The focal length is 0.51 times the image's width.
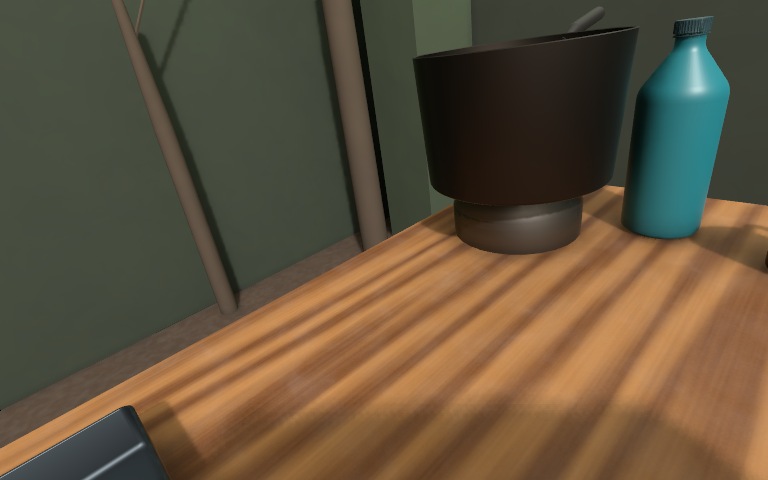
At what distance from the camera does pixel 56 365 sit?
1945 millimetres

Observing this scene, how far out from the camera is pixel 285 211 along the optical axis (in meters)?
2.618

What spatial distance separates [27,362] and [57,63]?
1353mm

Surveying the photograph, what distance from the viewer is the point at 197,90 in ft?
6.870

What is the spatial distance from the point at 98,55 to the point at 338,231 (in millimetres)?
1681

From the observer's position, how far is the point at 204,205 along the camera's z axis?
2253 millimetres

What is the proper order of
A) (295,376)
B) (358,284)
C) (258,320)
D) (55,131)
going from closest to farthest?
(295,376), (258,320), (358,284), (55,131)

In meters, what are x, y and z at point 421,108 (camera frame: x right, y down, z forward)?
(0.054, -0.189, 0.576)

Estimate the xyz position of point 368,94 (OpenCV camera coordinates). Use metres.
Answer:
(-0.110, -1.036, 2.862)

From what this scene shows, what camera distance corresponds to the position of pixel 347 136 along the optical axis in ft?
7.617

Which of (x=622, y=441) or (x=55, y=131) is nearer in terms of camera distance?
(x=622, y=441)

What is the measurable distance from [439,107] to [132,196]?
198.6 cm

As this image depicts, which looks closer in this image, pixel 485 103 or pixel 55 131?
pixel 485 103

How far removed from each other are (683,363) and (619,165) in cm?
204.5

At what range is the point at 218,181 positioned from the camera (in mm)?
2276

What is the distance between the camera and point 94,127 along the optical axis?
1.835 metres

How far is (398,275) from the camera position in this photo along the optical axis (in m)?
0.584

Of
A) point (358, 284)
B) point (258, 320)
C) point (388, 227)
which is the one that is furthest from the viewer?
point (388, 227)

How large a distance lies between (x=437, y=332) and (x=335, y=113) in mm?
2476

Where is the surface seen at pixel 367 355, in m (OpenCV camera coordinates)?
(-0.018, 0.127, 0.440)

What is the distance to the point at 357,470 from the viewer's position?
32.1 centimetres

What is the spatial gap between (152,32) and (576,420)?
2307mm

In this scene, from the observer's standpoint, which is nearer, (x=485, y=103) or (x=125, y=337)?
(x=485, y=103)
